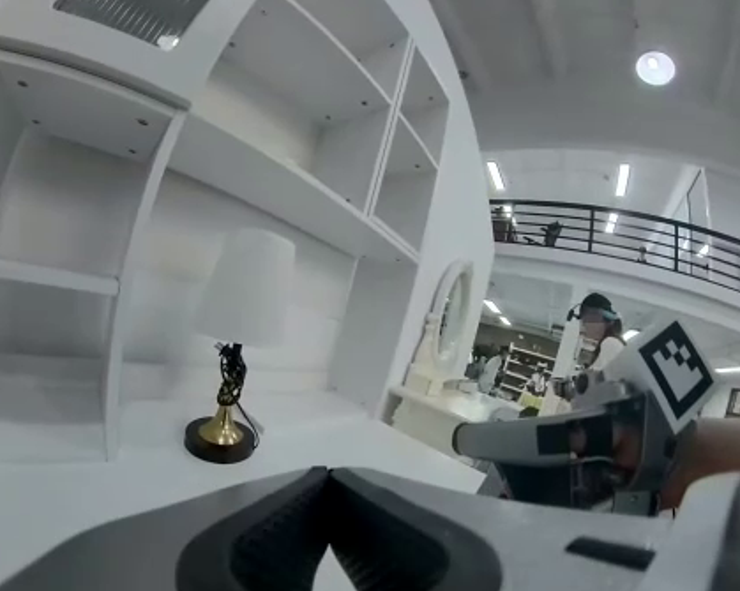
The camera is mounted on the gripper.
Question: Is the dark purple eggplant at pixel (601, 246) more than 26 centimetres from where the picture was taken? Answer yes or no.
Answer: I'd need a view that shows the dark purple eggplant, and this one doesn't.

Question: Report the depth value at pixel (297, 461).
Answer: 41.7 centimetres.

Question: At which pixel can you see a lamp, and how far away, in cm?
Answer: (237, 353), 40.2 centimetres

